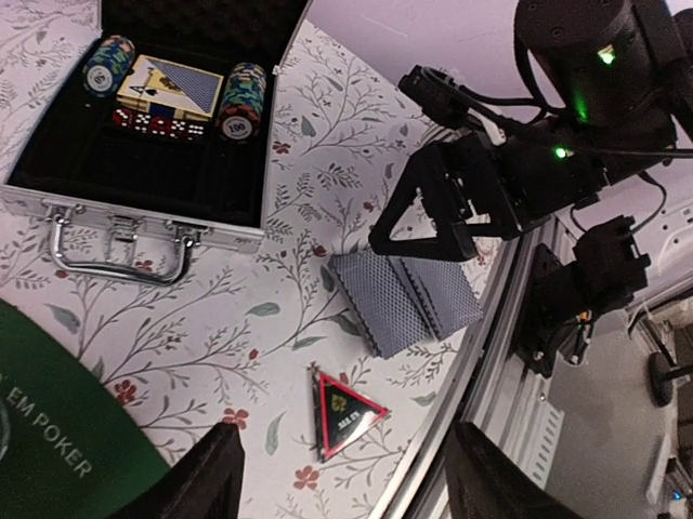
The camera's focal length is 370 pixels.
1. If the case handle @ column 186, row 238 stays put and the red-black triangle token @ column 344, row 415 is nudged so they touch, which way is the red-black triangle token @ column 344, row 415 nudged, right or left, as the camera sees it?
Left.
2. If a crop box centered on the red-black triangle token @ column 344, row 415 were slid until it was centered on the case handle @ column 186, row 238, would it slide right or left?
Left.
